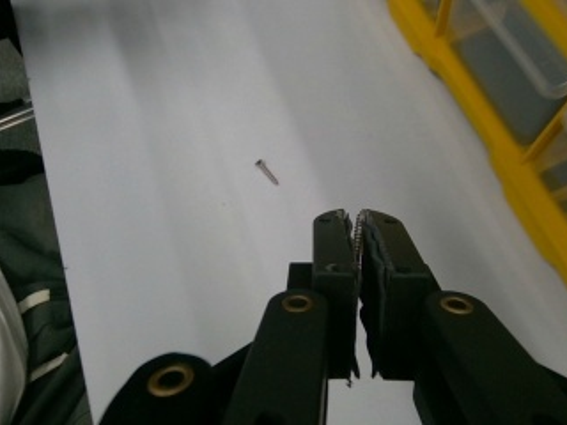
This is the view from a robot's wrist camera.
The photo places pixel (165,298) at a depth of 11 inches.
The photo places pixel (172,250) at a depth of 12 inches.
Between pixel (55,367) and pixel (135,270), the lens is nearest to pixel (135,270).
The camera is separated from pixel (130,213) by 12 inches.
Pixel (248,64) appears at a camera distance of 14 inches.
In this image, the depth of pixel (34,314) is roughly 15 inches.
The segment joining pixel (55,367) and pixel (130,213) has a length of 7 inches.
